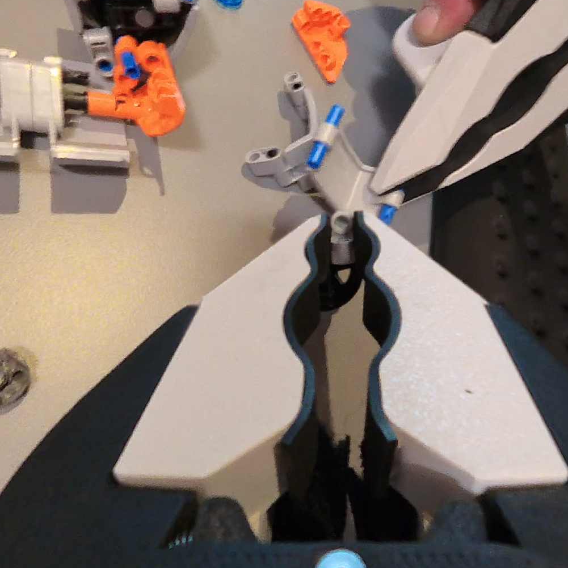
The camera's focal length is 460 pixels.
The point at column 484, row 154 is farther from the camera than the point at column 78, row 368 by one inch.
Looking at the point at column 503, row 238 and the point at column 465, row 358, the one further back is the point at column 503, row 238.
distance from the point at column 78, row 368 to the point at column 539, row 444 is roughly five inches
